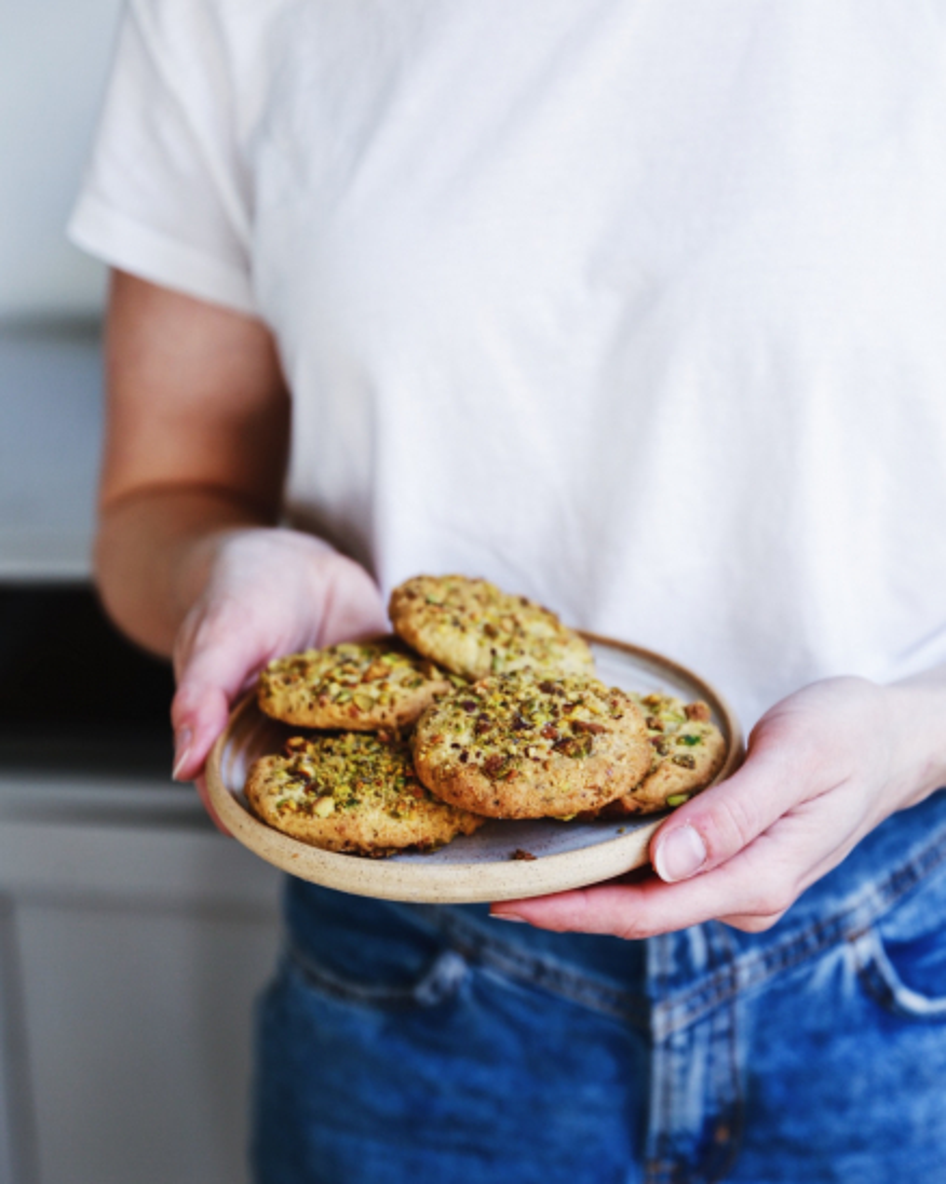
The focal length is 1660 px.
[request] Estimate the real-world distance between the cookie @ (532, 746) and the beige plate @ (476, 850). A rough figure will do. Reply in plain English.
[reply] About 44 millimetres apart.
[request] From end to end, how long is the beige plate @ (476, 850)? A rough figure will do. Reply in plain English.
[reply] Estimated 166 millimetres.
[request] Whats the length of the cookie @ (532, 746)
A rough figure will do. Reply in plain English.
[reply] around 83 millimetres
